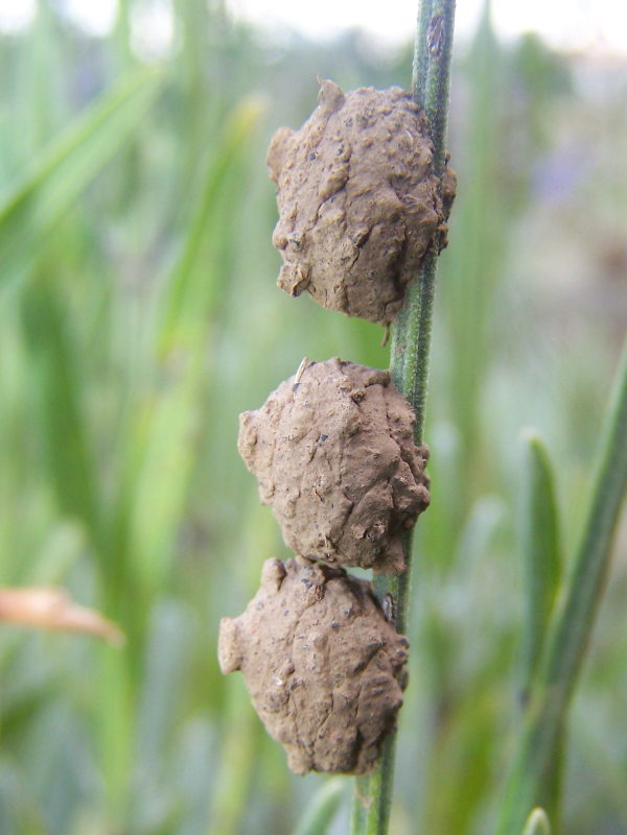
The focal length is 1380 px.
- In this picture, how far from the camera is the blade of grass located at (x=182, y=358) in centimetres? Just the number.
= 14.4
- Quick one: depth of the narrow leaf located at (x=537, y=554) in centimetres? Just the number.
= 9.5
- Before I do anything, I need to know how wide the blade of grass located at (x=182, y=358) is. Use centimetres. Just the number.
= 0.5
